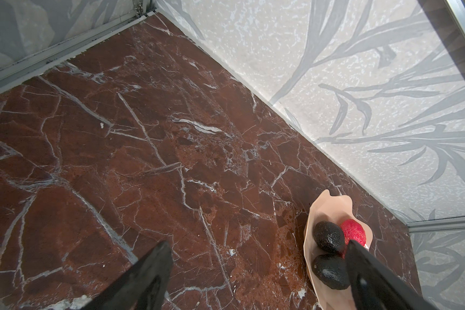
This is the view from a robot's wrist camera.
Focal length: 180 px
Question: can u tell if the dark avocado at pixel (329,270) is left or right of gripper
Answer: Right.

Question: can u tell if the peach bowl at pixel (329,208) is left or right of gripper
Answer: Right.

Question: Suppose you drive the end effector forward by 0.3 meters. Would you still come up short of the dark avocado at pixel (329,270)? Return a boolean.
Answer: False

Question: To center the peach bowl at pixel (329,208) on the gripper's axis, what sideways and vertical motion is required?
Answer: Right: 18.1 centimeters; down: 24.5 centimeters.

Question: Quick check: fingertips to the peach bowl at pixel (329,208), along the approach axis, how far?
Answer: 27.9 centimeters.

